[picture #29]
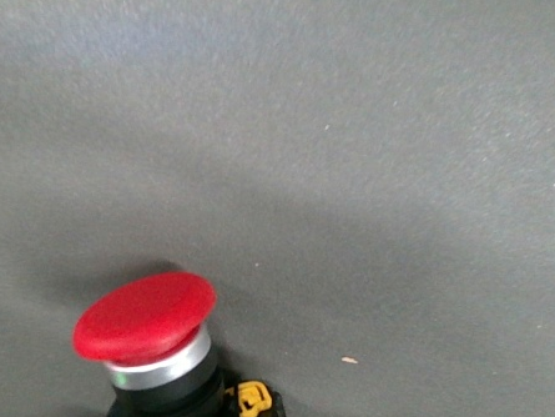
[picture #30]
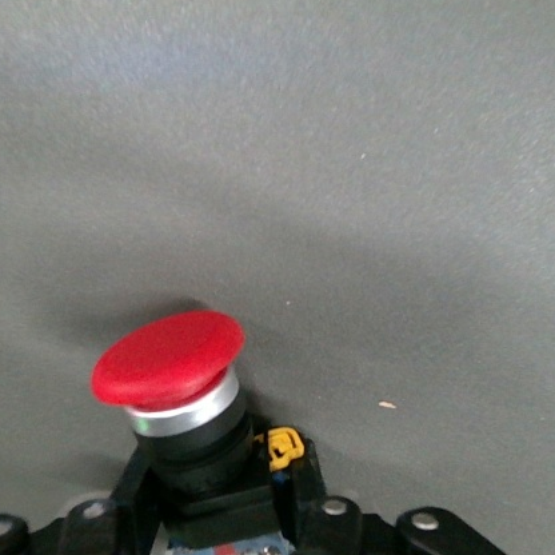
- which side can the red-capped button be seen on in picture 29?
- Left.
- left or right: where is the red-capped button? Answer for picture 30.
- Left.
